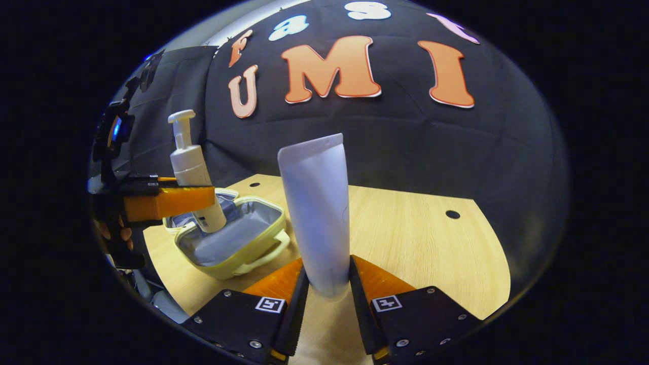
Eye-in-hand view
Question: How far is the open pale-yellow suitcase @ column 230, row 243 located from the surface at column 289, row 299, in centimetres? Digits only.
Answer: 37.5

Question: Depth ordering question: the surface at column 289, row 299 in front of the open pale-yellow suitcase @ column 230, row 243 relative to the camera? True or false?
Answer: True

Question: Between the surface at column 282, row 263 and the surface at column 296, row 284, which is further from where the shot was taken?
Answer: surface at column 282, row 263

Question: From where this photo was taken, how far away is the surface at column 230, row 152, in centimetres? Digits only.
Answer: 87.7

Question: Give me the depth of the surface at column 322, row 178. Use centimetres. Digits only.
Answer: 8.0

